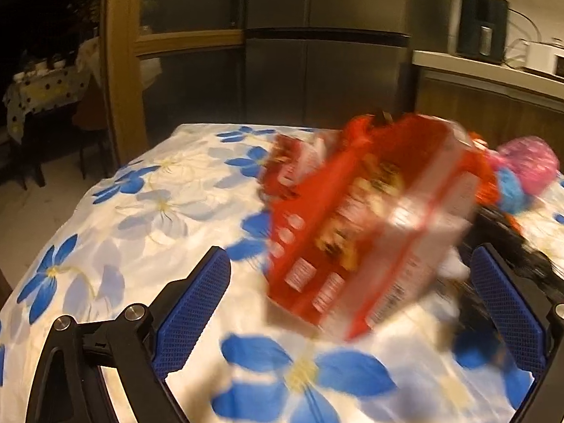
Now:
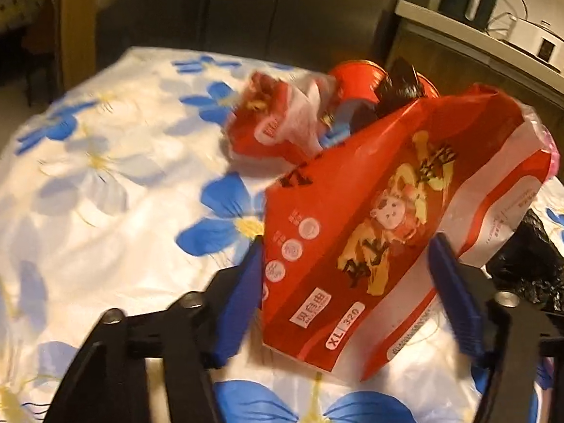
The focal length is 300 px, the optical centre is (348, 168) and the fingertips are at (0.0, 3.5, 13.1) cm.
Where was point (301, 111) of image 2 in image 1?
[309, 158]
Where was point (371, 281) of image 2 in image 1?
[343, 259]
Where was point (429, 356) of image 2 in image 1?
[411, 331]
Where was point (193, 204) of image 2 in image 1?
[235, 229]
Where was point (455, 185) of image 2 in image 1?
[404, 189]
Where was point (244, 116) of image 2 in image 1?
[271, 167]
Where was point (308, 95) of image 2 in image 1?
[314, 146]
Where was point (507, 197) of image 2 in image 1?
[451, 193]
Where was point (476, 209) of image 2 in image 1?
[424, 204]
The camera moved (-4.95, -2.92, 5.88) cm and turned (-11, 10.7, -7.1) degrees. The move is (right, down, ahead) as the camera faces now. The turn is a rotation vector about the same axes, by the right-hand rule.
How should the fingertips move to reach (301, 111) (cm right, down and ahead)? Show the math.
In image 1: (309, 158)
Lens distortion: small
Corrected for the turn = (309, 158) rotated by (11, -10.7, 7.1) degrees = (253, 89)
Disparity in x = 253 − 301 = -48 px
Pixels from centre = 253 − 348 = -95 px
Depth = (focal length × move right − pixels from centre × move ahead) / disparity = (300 × (-4.95) − (-95) × 5.88) / (-48) = (-1485 − (-558.6)) / (-48) = -926.4 / (-48) = 19.3 cm
Right of the camera = (x − centre x) × depth / focal length = (301 − 348) × 19.3 / 300 = -3.0 cm
Down from the camera = (y − centre y) × depth / focal length = (111 − 168) × 19.3 / 300 = -3.7 cm
Offset = (right, down, depth) − fingertips = (-3.0, -3.7, 19.3) − (0.0, 3.5, 13.1) = (-3.0, -7.2, 6.2) cm
Between the fingers? no
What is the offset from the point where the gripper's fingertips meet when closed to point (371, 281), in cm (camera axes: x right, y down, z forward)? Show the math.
In image 1: (343, 259)
Lens distortion: small
Corrected for the turn = (343, 259) rotated by (11, -10.7, 7.1) degrees = (280, 195)
Disparity in x = 280 − 371 = -91 px
Pixels from centre = 280 − 348 = -68 px
Depth = (focal length × move right − pixels from centre × move ahead) / disparity = (300 × (-4.95) − (-68) × 5.88) / (-91) = (-1485 − (-399.84)) / (-91) = -1085.16 / (-91) = 11.9 cm
Right of the camera ≈ 0.9 cm
Down from the camera ≈ 4.7 cm
Offset = (right, down, depth) − fingertips = (0.9, 4.7, 11.9) − (0.0, 3.5, 13.1) = (0.9, 1.2, -1.2) cm
Between the fingers? yes
